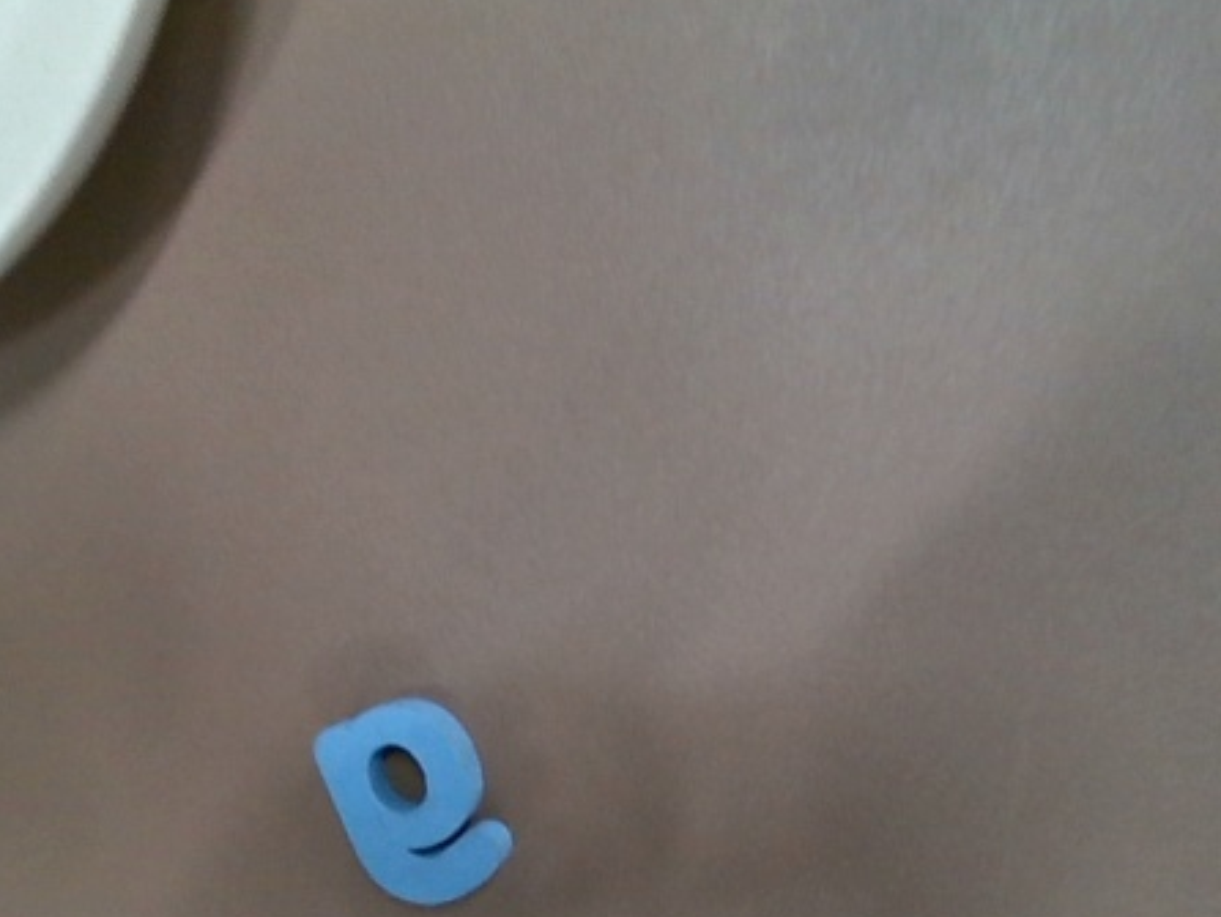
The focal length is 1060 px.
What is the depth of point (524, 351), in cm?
16.3
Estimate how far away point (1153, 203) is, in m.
0.14
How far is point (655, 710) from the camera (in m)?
0.17
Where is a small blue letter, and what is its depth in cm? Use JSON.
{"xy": [425, 852], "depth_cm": 17.1}
